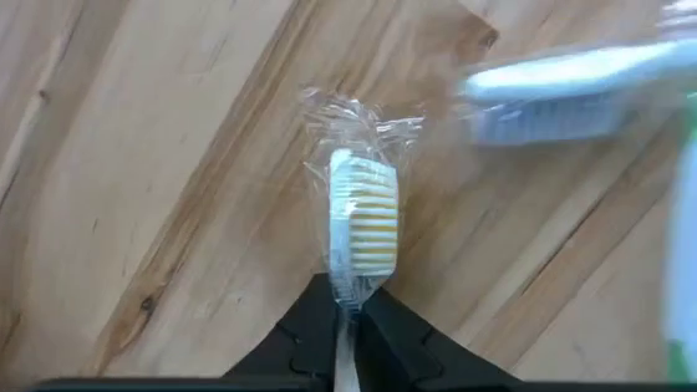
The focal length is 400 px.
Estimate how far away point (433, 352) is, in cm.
6.6
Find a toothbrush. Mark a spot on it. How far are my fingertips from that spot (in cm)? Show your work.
Where the fingertips would meet: at (339, 298), depth ~ 11.0 cm
Toothbrush: at (554, 98), depth ~ 8.7 cm
Ahead = object depth - fingertip depth = 8.7 - 11.0 = -2.3 cm
Right of the fingertips ~ 4.5 cm
Down from the fingertips ~ -4.7 cm
Distance = sqrt(ahead**2 + right**2 + down**2) = sqrt((-2.3)**2 + 4.5**2 + (-4.7)**2) = 6.9 cm
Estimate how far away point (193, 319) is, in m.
0.113
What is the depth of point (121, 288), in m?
0.111
